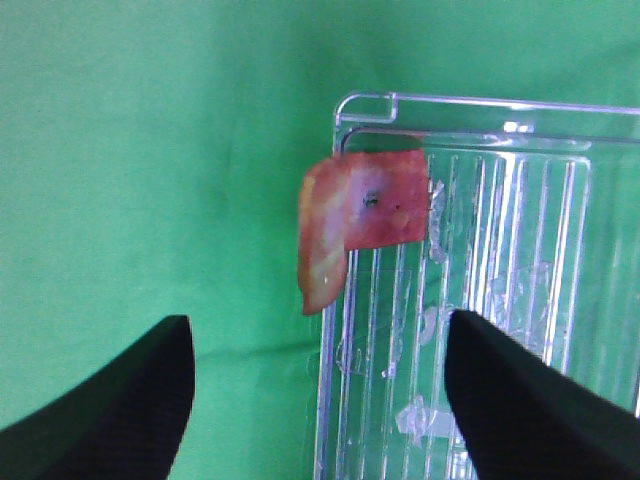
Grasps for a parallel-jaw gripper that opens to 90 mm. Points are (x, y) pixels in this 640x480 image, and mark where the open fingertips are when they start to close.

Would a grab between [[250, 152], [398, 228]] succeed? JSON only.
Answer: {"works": true}

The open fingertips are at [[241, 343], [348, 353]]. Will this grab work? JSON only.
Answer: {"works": false, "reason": "misses"}

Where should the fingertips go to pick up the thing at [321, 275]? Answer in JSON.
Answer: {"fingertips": [[257, 223], [375, 223]]}

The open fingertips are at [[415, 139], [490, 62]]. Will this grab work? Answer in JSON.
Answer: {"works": false, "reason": "blocked"}

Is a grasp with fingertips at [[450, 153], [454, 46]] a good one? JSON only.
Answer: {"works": true}

